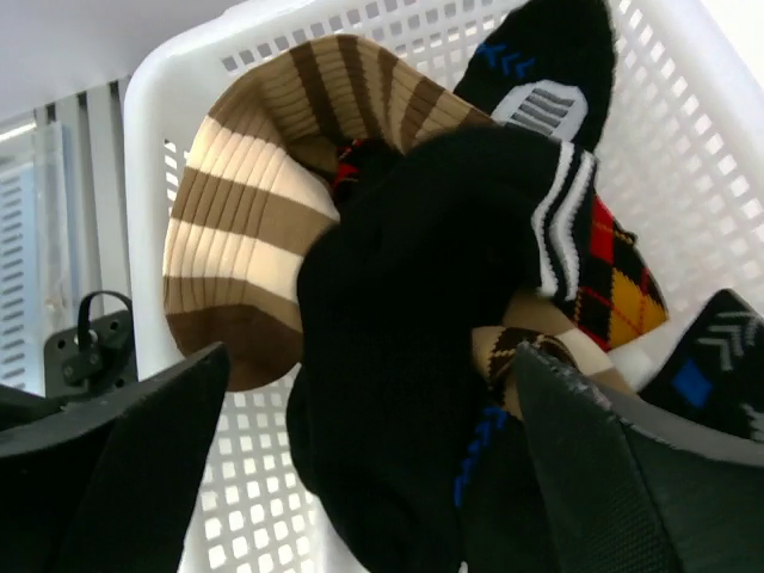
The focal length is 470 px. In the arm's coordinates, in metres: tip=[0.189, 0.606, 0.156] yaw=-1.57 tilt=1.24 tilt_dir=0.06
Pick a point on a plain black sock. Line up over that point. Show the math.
Plain black sock: at (405, 395)
Where the gripper would land: (397, 386)
Offset right in the picture ≈ 0.003 m
Offset up in the picture ≈ -0.004 m
Picture right, in the arm's axes = (cos(yaw), sin(yaw)) = (cos(-1.57), sin(-1.57)) = (0.001, -1.000)
Picture up, in the arm's axes = (-sin(yaw), cos(yaw)) = (1.000, 0.001)
Move = offset right × picture right + offset up × picture up = 0.003 × (0.001, -1.000) + (-0.004) × (1.000, 0.001) = (-0.004, -0.003) m
Goal = tip + move = (0.189, 0.606) + (-0.004, -0.003) = (0.185, 0.603) m
Distance to move = √((-0.004)² + (-0.003)²) = 0.005 m
Lined up already (within 0.02 m)? 0.005 < 0.02, so yes
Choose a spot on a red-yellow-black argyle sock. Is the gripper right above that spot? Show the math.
Red-yellow-black argyle sock: at (615, 267)
Where the gripper would land: (397, 386)
Offset right in the picture ≈ 0.108 m
Offset up in the picture ≈ 0.059 m
Picture right, in the arm's axes = (cos(yaw), sin(yaw)) = (cos(-1.57), sin(-1.57)) = (0.001, -1.000)
Picture up, in the arm's axes = (-sin(yaw), cos(yaw)) = (1.000, 0.001)
Move = offset right × picture right + offset up × picture up = 0.108 × (0.001, -1.000) + 0.059 × (1.000, 0.001) = (0.059, -0.108) m
Goal = tip + move = (0.189, 0.606) + (0.059, -0.108) = (0.248, 0.498) m
Distance to move = √(0.059² + (-0.108)²) = 0.123 m
Lined up (within 0.02 m)? 0.123 ≥ 0.02, so no
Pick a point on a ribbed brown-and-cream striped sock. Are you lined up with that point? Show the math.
Ribbed brown-and-cream striped sock: at (239, 238)
Where the gripper would land: (397, 386)
Offset right in the picture ≈ -0.068 m
Offset up in the picture ≈ 0.064 m
Picture right, in the arm's axes = (cos(yaw), sin(yaw)) = (cos(-1.57), sin(-1.57)) = (0.001, -1.000)
Picture up, in the arm's axes = (-sin(yaw), cos(yaw)) = (1.000, 0.001)
Move = offset right × picture right + offset up × picture up = -0.068 × (0.001, -1.000) + 0.064 × (1.000, 0.001) = (0.064, 0.068) m
Goal = tip + move = (0.189, 0.606) + (0.064, 0.068) = (0.253, 0.674) m
Distance to move = √(0.064² + 0.068²) = 0.093 m
Lined up (within 0.02 m)? 0.093 ≥ 0.02, so no
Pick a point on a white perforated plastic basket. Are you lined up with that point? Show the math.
White perforated plastic basket: at (167, 84)
Where the gripper would land: (397, 386)
Offset right in the picture ≈ -0.115 m
Offset up in the picture ≈ 0.154 m
Picture right, in the arm's axes = (cos(yaw), sin(yaw)) = (cos(-1.57), sin(-1.57)) = (0.001, -1.000)
Picture up, in the arm's axes = (-sin(yaw), cos(yaw)) = (1.000, 0.001)
Move = offset right × picture right + offset up × picture up = -0.115 × (0.001, -1.000) + 0.154 × (1.000, 0.001) = (0.154, 0.115) m
Goal = tip + move = (0.189, 0.606) + (0.154, 0.115) = (0.343, 0.721) m
Distance to move = √(0.154² + 0.115²) = 0.192 m
Lined up (within 0.02 m)? 0.192 ≥ 0.02, so no
